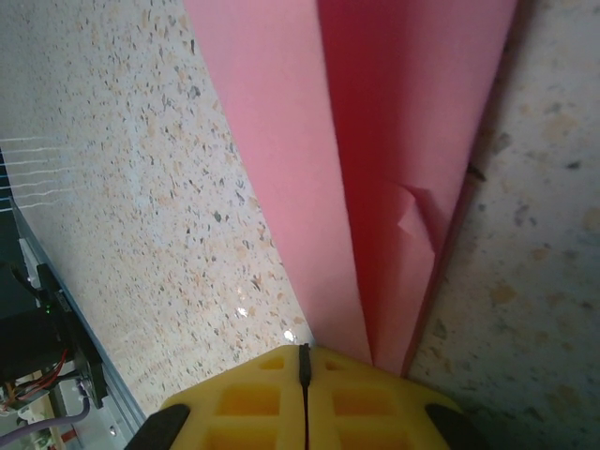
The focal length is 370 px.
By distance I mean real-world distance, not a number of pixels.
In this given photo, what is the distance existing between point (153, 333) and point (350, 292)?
0.150 metres

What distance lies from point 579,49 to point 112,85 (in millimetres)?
158

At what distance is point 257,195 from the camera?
0.301 feet

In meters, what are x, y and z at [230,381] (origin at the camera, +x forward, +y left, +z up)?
(0.070, 0.014, -0.029)

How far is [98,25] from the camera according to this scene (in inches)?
5.75

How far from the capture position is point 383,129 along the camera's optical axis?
0.061 meters

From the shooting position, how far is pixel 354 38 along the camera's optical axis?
0.197 ft

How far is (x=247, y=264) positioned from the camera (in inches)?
4.23

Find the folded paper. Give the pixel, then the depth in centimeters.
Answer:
[375,141], 6.3 centimeters

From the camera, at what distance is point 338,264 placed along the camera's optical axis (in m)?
0.077

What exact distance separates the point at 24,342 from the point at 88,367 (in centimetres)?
8.0

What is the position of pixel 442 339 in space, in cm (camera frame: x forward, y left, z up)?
(6.5, -2.5, -2.0)

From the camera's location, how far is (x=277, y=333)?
0.105m

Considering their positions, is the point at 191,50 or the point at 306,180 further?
the point at 191,50

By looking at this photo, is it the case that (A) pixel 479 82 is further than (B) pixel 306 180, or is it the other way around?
(B) pixel 306 180

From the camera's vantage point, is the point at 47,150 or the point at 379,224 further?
the point at 47,150

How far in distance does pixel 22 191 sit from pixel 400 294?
1.759ft

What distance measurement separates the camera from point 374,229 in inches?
2.67
